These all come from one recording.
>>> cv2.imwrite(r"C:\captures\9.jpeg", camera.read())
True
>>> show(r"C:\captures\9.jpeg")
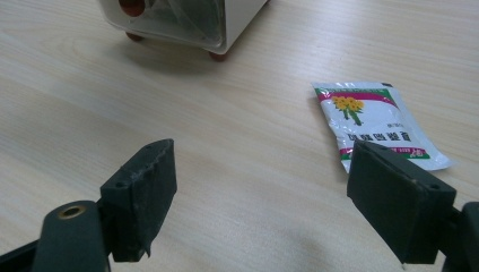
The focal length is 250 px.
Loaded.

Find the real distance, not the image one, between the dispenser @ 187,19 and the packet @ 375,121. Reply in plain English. Between the dispenser @ 187,19 and the packet @ 375,121, the distance is 0.152 m.
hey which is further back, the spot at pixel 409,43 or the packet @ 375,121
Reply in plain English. Of the two, the spot at pixel 409,43 and the packet @ 375,121, the farther is the spot at pixel 409,43.
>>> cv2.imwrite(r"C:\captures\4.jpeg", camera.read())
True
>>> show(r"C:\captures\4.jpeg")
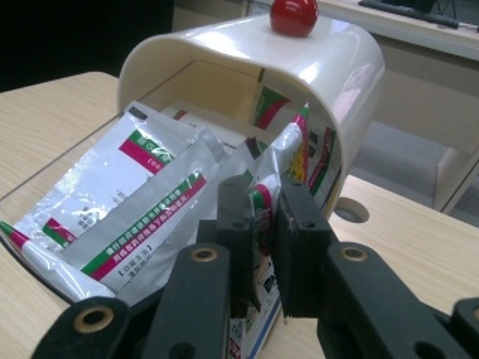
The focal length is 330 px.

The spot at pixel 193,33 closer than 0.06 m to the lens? no
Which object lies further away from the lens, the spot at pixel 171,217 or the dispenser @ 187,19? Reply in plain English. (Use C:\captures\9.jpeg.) Depth comparison of the spot at pixel 171,217 and the dispenser @ 187,19: the farther is the dispenser @ 187,19.
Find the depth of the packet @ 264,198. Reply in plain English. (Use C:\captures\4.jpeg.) The packet @ 264,198 appears at a camera distance of 0.092 m.
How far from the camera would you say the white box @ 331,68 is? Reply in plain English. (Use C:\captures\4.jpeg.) From where the picture was taken, the white box @ 331,68 is about 0.153 m away.
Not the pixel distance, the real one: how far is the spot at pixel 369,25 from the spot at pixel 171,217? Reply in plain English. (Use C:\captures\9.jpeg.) In the real scene, the spot at pixel 369,25 and the spot at pixel 171,217 are separated by 0.265 m, point to point.
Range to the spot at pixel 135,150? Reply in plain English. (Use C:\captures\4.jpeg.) The spot at pixel 135,150 lies at roughly 0.157 m from the camera.
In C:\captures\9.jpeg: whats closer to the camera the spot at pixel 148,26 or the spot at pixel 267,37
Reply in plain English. When the spot at pixel 148,26 and the spot at pixel 267,37 are compared by distance to the camera, the closer is the spot at pixel 148,26.
